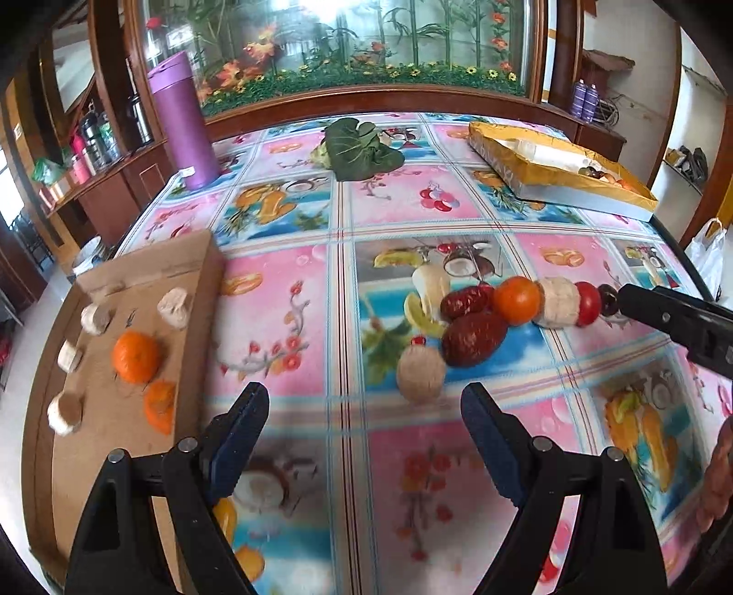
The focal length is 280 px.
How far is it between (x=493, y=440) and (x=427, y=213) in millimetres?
216

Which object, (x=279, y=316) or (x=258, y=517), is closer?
(x=258, y=517)

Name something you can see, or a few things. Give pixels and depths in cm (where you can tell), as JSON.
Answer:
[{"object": "cardboard tray", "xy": [115, 440]}, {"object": "red tomato", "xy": [588, 303], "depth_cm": 15.0}, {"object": "pale chunk", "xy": [420, 373], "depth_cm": 13.8}, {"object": "purple bottle", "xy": [183, 121], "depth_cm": 26.3}]

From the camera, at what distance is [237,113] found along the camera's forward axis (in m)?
0.88

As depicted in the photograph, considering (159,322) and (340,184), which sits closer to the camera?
(159,322)

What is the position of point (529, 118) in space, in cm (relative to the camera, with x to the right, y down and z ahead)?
(79.2, -91.6, 95.5)

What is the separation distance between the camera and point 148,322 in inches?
7.22

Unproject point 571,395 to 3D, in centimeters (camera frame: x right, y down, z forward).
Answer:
(13.0, 5.5, 13.5)

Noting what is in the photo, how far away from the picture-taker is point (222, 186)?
1.084 ft

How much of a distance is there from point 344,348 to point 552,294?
13.6 centimetres

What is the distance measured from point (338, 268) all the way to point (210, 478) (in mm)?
171

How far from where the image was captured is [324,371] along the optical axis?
0.526 feet

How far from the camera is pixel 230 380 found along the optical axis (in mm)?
159

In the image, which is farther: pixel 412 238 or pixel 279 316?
pixel 412 238

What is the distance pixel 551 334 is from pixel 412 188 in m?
0.20

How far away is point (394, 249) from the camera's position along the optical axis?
219 mm

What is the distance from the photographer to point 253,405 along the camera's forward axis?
0.314 feet

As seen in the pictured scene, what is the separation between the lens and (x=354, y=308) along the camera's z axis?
0.19m
